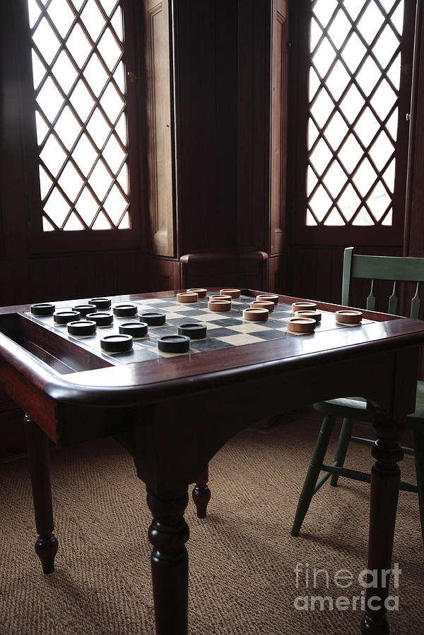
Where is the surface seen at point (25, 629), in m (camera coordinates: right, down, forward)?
(-0.49, 0.82, 1.41)

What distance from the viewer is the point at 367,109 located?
2.59 m

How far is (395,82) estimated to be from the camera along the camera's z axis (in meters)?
2.49

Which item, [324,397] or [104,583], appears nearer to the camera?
[324,397]

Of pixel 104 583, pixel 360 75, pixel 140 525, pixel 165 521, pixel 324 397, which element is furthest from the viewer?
pixel 360 75

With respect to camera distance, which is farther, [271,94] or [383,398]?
[271,94]

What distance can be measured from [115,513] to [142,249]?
136 centimetres

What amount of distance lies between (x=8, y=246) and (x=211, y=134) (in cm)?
109

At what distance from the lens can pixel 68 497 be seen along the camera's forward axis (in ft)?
6.74

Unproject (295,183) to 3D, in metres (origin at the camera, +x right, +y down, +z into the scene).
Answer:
(0.44, -0.72, 2.87)

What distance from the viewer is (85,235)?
2.59 m

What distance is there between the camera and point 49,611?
4.85 feet

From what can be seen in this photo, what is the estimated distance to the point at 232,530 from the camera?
1.83 metres

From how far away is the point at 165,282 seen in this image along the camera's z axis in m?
2.72

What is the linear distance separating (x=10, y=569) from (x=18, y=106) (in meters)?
1.83

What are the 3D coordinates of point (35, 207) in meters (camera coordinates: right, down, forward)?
(-0.80, -0.50, 2.43)

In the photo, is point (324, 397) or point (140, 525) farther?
point (140, 525)

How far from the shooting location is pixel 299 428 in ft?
8.78

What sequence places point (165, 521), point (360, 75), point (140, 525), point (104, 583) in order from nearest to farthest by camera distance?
point (165, 521) < point (104, 583) < point (140, 525) < point (360, 75)

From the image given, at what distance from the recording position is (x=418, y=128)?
86.7 inches

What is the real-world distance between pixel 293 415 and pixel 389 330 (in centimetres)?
163

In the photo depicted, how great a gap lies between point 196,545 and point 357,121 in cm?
206

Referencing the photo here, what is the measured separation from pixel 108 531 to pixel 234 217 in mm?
1589
